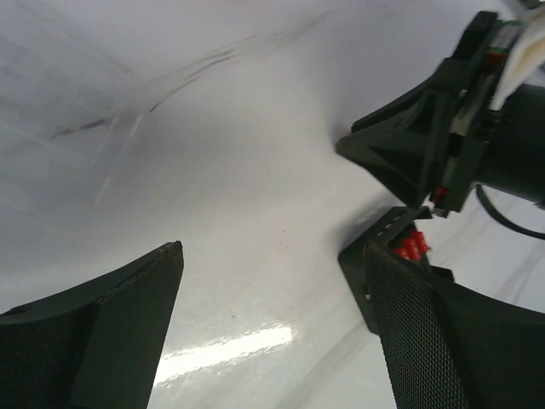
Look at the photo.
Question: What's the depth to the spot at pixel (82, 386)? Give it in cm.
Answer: ~7 cm

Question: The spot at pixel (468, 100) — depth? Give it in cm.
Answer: ~15 cm

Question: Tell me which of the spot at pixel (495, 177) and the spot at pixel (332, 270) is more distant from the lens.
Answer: the spot at pixel (332, 270)

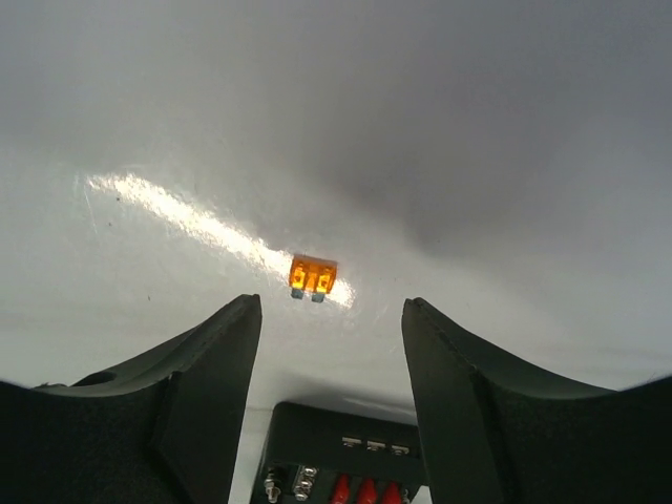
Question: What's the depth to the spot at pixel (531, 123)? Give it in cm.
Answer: ~14 cm

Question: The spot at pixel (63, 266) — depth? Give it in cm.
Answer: ~17 cm

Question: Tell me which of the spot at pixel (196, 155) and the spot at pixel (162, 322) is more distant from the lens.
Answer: the spot at pixel (162, 322)

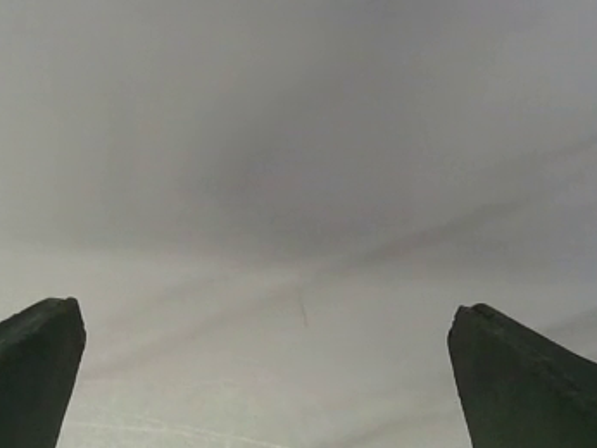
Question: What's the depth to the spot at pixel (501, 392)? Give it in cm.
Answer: ~12 cm

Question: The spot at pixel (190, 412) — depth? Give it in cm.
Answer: ~20 cm

